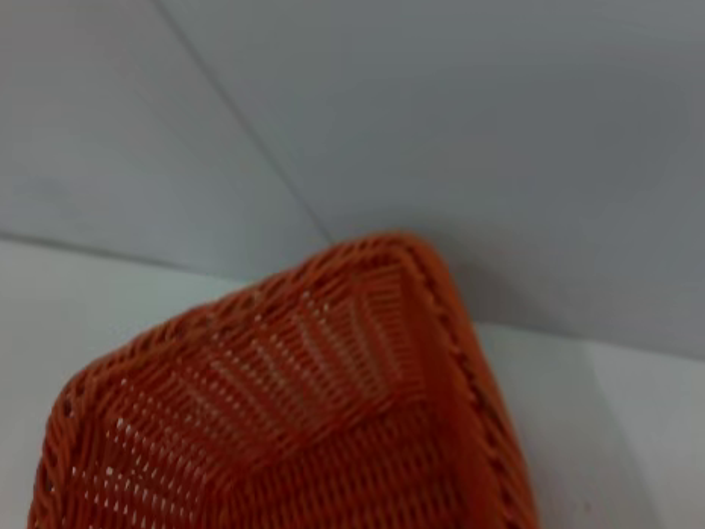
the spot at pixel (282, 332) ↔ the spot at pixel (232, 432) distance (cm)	7.2
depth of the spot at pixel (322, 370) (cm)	47.2
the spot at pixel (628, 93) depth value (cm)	30.6
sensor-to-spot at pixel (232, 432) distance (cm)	48.9
